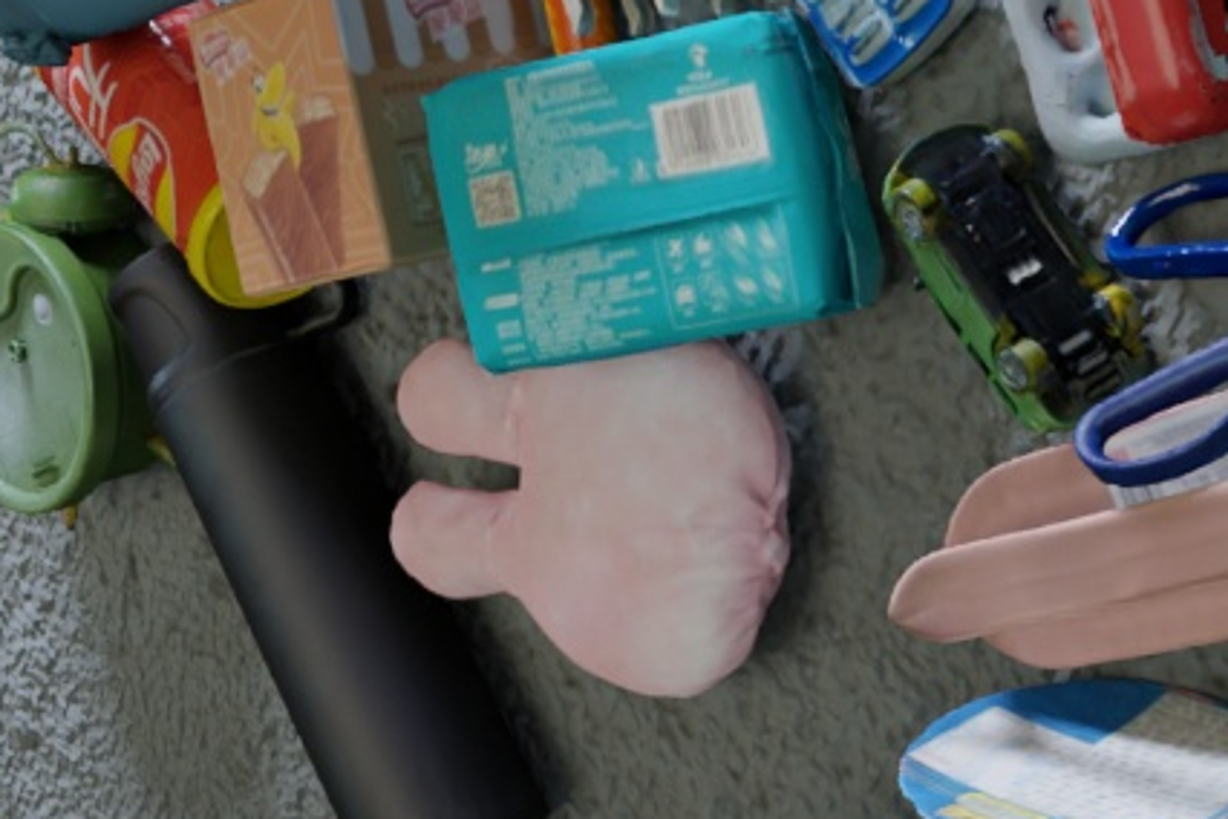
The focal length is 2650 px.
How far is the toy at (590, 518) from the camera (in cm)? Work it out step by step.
Opposite edges: (391, 528), (791, 530)
Actual span ≈ 12.9 cm
Apparent span = √((791 - 391)² + (530 - 528)²) = 400 px
Depth = focal length · actual span / apparent span = 2650 · 12.9 / 400 = 85.5 cm
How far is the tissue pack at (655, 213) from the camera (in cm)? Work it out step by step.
Opposite edges: (446, 237), (858, 146)
Actual span ≈ 12.6 cm
Apparent span = √((858 - 446)² + (237 - 146)²) = 422 px
Depth = focal length · actual span / apparent span = 2650 · 12.6 / 422 = 79.1 cm
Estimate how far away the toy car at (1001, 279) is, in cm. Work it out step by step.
Opposite edges: (925, 136), (1103, 398)
Actual span ≈ 8.8 cm
Apparent span = √((1103 - 925)² + (398 - 136)²) = 317 px
Depth = focal length · actual span / apparent span = 2650 · 8.8 / 317 = 73.6 cm
